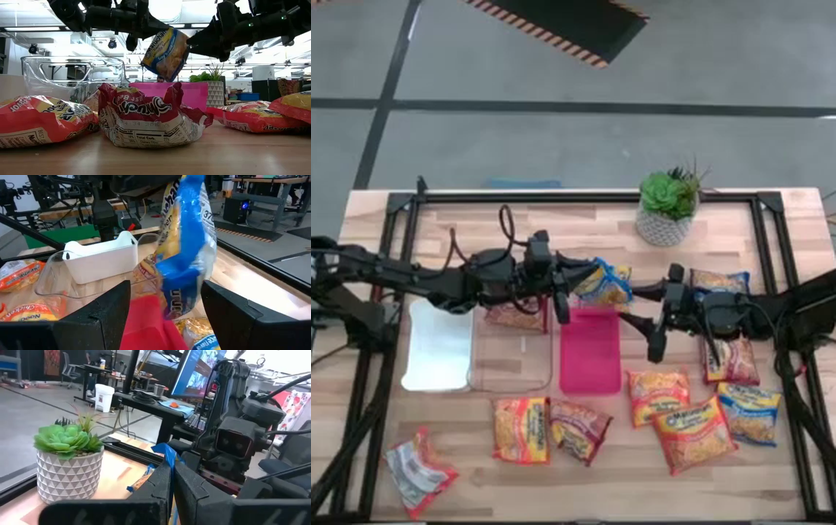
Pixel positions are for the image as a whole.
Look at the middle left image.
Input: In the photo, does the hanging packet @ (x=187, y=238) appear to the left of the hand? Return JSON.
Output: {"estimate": false}
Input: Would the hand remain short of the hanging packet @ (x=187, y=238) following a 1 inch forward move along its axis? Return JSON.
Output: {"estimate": false}
